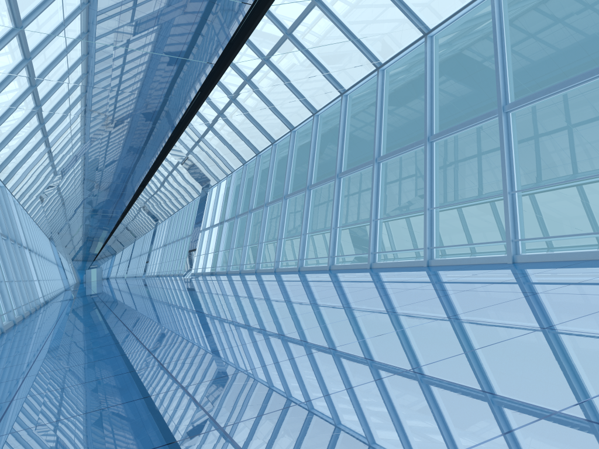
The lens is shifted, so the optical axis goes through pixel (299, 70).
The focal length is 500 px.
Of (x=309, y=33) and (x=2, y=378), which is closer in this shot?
(x=2, y=378)

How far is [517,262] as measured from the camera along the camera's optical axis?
6865 mm

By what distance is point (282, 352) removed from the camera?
3547 millimetres

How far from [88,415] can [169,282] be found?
66.5ft

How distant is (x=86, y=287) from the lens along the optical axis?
138 feet

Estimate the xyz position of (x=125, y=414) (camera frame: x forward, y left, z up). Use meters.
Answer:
(2.66, 0.93, -1.85)

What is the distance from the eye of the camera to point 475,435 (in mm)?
1709

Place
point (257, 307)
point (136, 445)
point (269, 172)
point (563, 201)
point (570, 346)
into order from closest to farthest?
1. point (136, 445)
2. point (570, 346)
3. point (257, 307)
4. point (269, 172)
5. point (563, 201)

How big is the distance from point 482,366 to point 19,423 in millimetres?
2583

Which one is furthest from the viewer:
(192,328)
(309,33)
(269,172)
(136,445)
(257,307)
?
(269,172)

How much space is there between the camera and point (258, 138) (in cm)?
1654

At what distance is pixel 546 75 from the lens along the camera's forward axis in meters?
54.2

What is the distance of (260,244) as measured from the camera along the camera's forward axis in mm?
17583

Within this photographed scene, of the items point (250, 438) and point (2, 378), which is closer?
point (250, 438)

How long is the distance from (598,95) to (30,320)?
189ft

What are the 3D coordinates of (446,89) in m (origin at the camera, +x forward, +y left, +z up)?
(49.77, -14.72, -1.96)

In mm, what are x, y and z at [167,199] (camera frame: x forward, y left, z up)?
(25881, 6924, -6735)

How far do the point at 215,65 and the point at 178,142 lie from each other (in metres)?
5.13

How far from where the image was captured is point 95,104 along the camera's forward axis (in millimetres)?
9780

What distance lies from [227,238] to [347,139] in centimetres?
1215

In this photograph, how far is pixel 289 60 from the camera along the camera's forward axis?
888 cm

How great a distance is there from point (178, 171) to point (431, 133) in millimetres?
10739

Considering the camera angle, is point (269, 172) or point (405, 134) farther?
point (405, 134)
